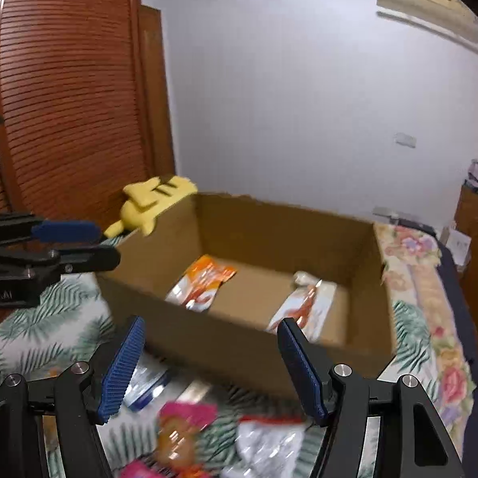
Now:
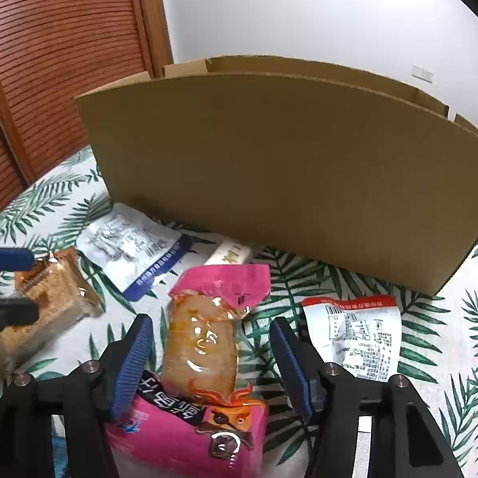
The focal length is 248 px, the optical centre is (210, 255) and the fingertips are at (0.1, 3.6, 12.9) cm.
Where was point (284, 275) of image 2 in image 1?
[231, 401]
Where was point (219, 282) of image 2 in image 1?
[186, 411]
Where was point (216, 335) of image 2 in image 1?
[184, 439]
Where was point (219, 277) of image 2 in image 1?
[186, 408]
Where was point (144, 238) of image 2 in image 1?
[143, 367]
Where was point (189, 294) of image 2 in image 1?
[170, 418]
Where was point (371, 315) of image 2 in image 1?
[282, 430]
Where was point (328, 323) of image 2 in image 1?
[251, 434]
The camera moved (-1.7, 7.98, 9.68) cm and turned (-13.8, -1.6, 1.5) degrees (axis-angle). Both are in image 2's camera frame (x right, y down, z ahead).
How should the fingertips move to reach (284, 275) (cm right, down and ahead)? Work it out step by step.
Match in image 1: (231, 401)
Lens distortion: too large to triangulate
Depth by eye ≈ 15.8 cm
Right of the camera ≈ 4.9 cm
Down from the camera ≈ 1.3 cm
From the fingertips = (right, down, depth) − fingertips = (4.9, 1.3, 15.8) − (0.1, 3.6, 12.9) = (4.8, -2.3, 2.9) cm
Is that point where the fingertips would close? no
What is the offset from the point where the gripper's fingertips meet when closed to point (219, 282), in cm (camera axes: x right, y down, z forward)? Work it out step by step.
Match in image 1: (186, 411)
Lens distortion: too large to triangulate
Depth by eye ≈ 13.3 cm
Right of the camera = (x − centre x) × depth ÷ focal length = (219 − 210) × 13.3 ÷ 248 = 0.5 cm
Down from the camera = (y − centre y) × depth ÷ focal length = (282 − 255) × 13.3 ÷ 248 = 1.4 cm
From the fingertips = (right, down, depth) − fingertips = (0.5, 1.4, 13.3) − (0.1, 3.6, 12.9) = (0.4, -2.2, 0.4) cm
Is that point where the fingertips would close? no
